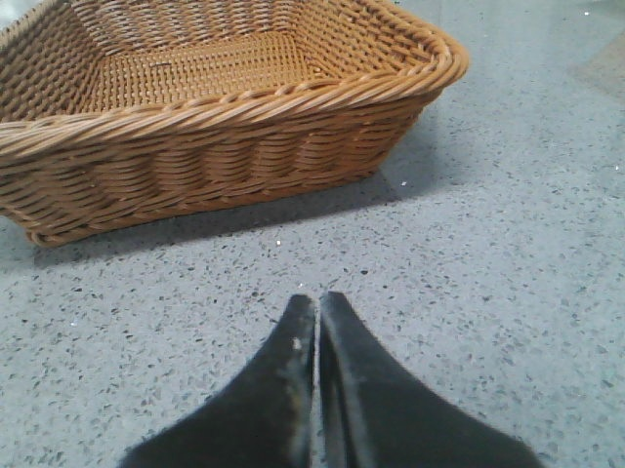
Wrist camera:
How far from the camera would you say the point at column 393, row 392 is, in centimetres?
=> 7.0
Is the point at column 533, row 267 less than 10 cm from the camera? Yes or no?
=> no
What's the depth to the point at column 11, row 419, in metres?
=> 0.154
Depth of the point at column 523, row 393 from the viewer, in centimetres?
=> 14.8
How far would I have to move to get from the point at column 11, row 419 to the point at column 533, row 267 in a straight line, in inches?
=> 7.6
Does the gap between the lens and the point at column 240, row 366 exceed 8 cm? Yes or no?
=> yes
